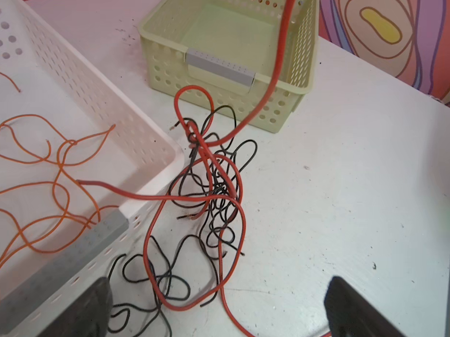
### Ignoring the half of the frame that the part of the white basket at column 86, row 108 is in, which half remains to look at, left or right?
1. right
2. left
1

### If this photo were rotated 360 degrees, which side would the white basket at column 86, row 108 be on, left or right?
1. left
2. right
1

